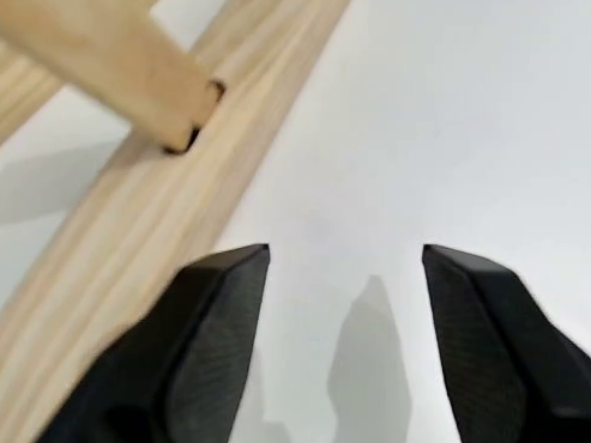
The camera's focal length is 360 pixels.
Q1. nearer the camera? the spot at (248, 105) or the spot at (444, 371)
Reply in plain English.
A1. The spot at (444, 371) is in front.

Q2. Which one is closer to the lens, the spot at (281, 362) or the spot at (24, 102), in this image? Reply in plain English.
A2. It's the spot at (281, 362).

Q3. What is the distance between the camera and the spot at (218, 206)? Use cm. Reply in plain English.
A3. Its depth is about 12.7 cm.

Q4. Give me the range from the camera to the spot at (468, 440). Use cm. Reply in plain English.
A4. Close to 6.5 cm.

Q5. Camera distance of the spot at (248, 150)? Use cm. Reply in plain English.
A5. Looks like 13.4 cm.

